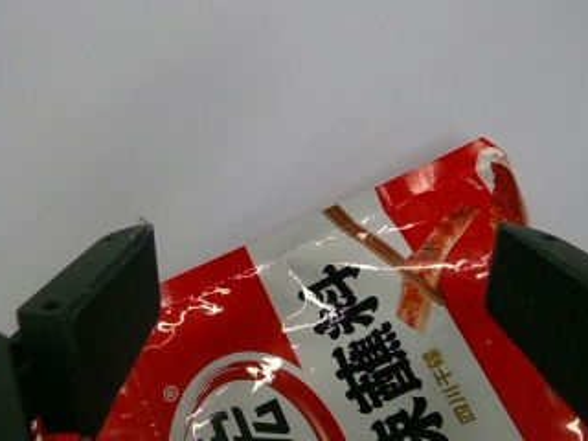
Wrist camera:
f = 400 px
Camera distance of point (282, 239)? Answer in mm.
Answer: 163
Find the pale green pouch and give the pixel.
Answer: Not in view
If I'm looking through this camera, how far away is the red pouch at (368, 350)? Answer in mm.
Answer: 150
